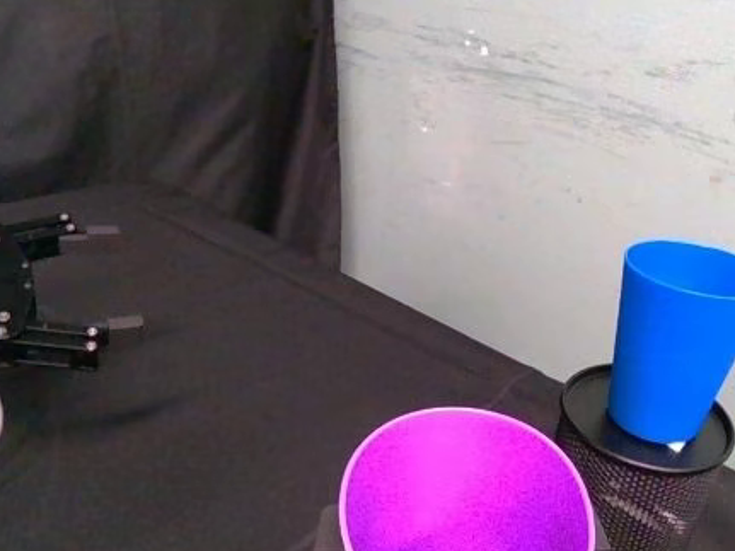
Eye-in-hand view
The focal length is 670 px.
**How far is it from the purple cup located at column 462, row 543 over to the surface at column 137, row 459?**
~0.302 meters.

**How far away does the purple cup located at column 462, row 543 sit from the point where this was shot?**
~0.171 meters.

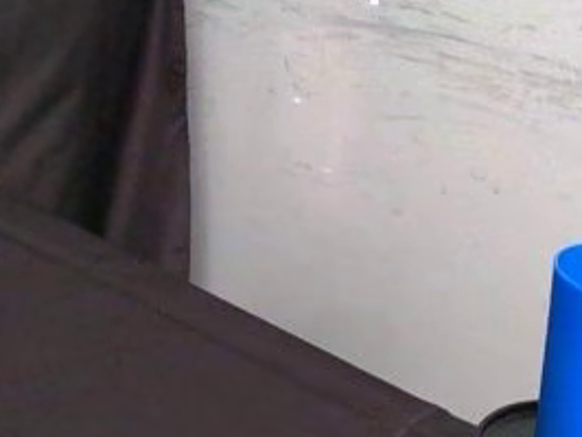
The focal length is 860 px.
**How far is it from the surface at column 458, row 232 over to the surface at column 257, row 140?**
~0.272 meters.

**How far away does the surface at column 182, row 9 sit from the point where this was shot?**
~0.974 meters.

